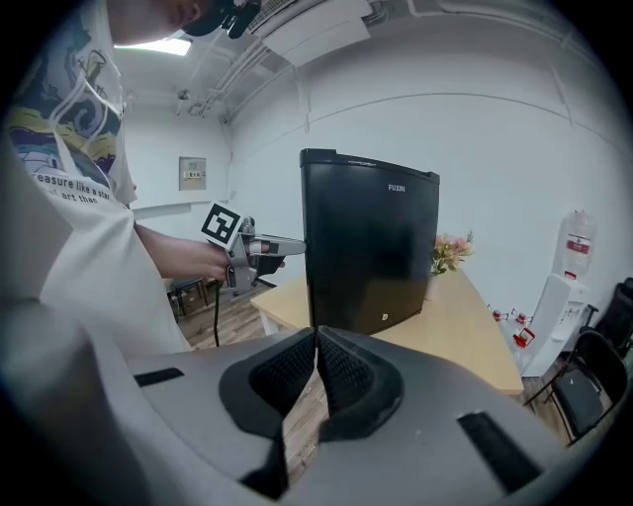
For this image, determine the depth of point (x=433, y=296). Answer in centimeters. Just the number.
55.3
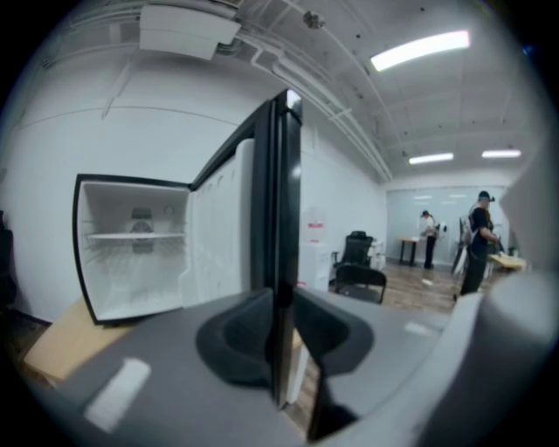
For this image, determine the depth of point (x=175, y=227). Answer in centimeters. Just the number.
51.2
